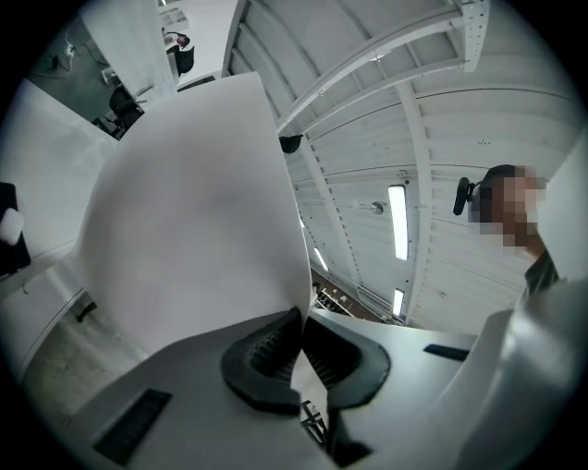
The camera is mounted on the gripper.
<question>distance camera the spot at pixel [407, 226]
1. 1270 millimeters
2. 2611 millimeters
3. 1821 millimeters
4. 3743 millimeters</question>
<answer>1.</answer>
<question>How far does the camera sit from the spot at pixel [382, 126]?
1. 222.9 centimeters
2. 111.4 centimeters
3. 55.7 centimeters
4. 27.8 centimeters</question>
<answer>2.</answer>
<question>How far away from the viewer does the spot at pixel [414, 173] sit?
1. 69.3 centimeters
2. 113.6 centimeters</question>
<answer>2.</answer>
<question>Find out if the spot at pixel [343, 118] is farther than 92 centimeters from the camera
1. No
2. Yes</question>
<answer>2.</answer>
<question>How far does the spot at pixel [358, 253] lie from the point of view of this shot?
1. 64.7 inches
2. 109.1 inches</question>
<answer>2.</answer>
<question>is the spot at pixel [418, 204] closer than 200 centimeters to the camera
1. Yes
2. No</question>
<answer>1.</answer>
